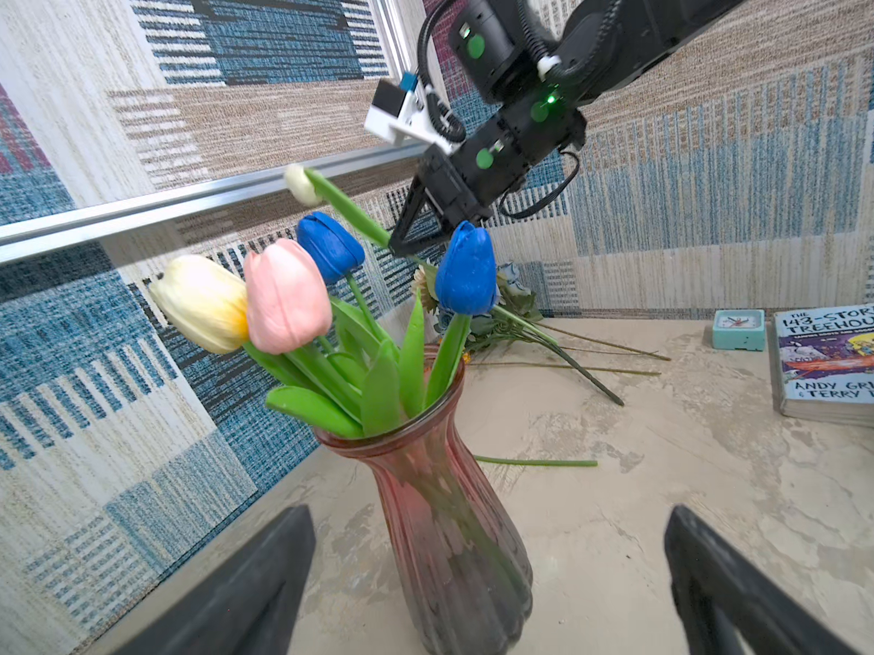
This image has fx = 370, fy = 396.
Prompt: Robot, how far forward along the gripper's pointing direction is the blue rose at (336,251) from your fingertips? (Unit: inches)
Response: around 6.4 in

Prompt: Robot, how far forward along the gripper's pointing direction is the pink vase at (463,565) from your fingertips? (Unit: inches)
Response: around 3.6 in

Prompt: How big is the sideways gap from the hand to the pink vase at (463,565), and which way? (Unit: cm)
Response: left 1.3 cm

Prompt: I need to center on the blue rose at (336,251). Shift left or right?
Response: left

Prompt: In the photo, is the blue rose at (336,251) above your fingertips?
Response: yes

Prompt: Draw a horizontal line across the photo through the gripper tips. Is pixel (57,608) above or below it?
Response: below

